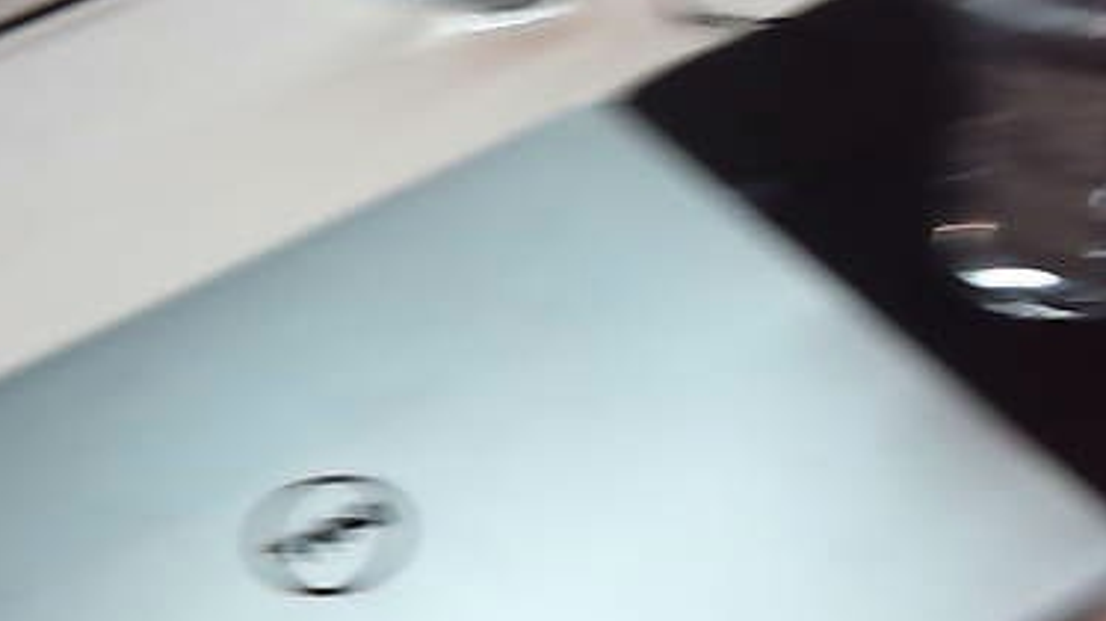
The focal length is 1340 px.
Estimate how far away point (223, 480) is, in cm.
38.2
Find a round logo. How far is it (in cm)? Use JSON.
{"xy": [326, 533], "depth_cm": 36.3}
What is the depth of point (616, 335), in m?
0.39
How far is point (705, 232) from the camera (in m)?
0.41
